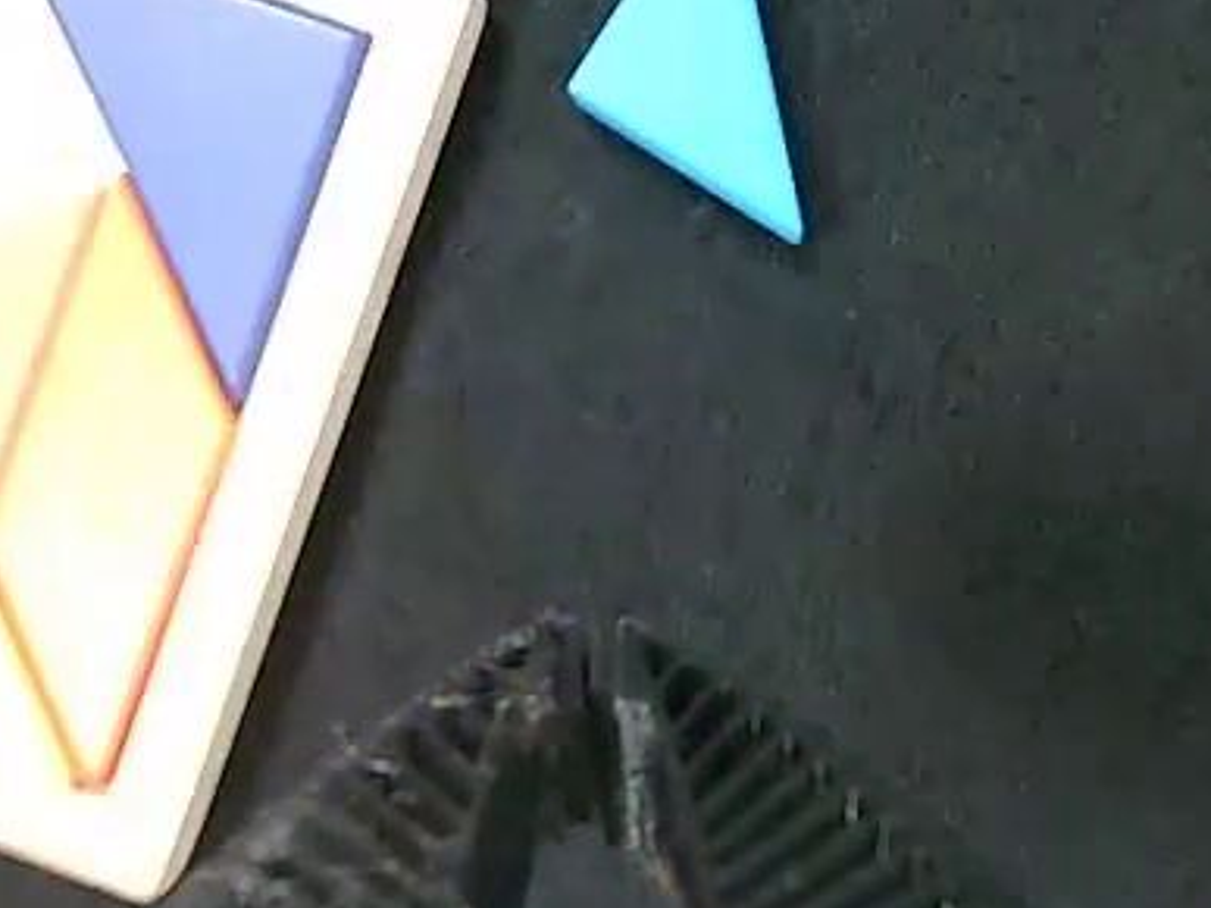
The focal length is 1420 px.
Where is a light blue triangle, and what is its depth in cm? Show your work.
Pixel: (696, 51)
Opposite edges: (565, 87), (767, 44)
Span in pixels = sqrt((767 - 565)**2 + (87 - 44)**2) = 207 px
True span ~ 2.5 cm
Depth = focal length * true span / span in pixels = 1420 * 2.5 / 207 = 17.1 cm
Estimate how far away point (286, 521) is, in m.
0.179
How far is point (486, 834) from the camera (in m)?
0.105
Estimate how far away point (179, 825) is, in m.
0.181
